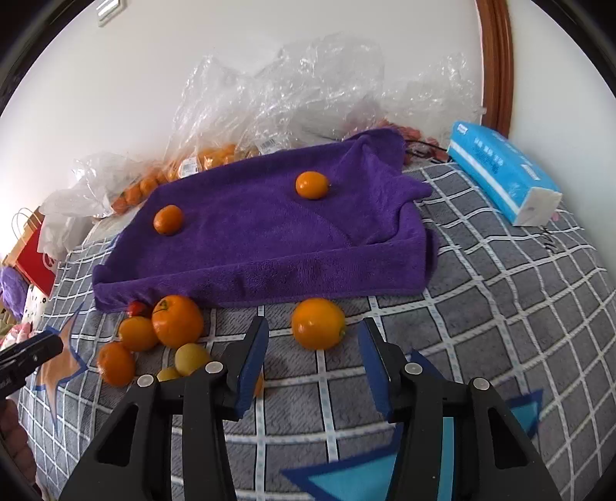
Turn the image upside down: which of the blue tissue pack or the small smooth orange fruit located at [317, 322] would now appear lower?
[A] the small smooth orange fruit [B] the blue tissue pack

B

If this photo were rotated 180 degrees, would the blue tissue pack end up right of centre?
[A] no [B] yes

A

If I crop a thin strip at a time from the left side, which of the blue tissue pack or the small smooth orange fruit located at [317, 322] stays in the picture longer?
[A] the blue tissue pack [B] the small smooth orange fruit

A

